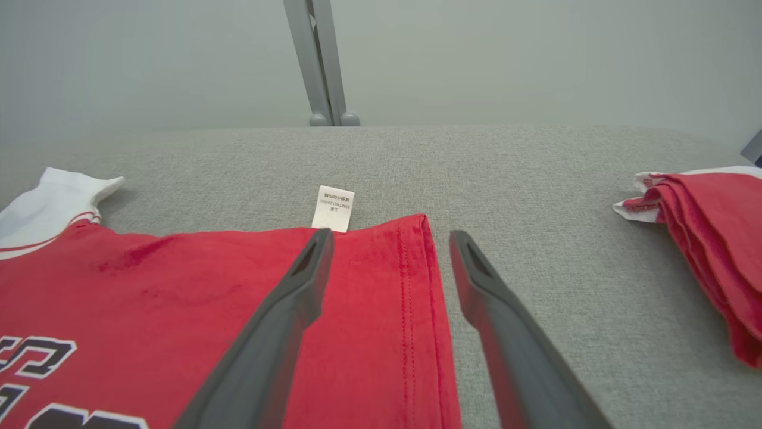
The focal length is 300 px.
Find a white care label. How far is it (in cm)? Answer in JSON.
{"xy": [333, 209], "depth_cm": 21.6}
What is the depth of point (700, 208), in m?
0.169
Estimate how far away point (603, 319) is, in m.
0.168
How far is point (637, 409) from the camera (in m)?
0.139
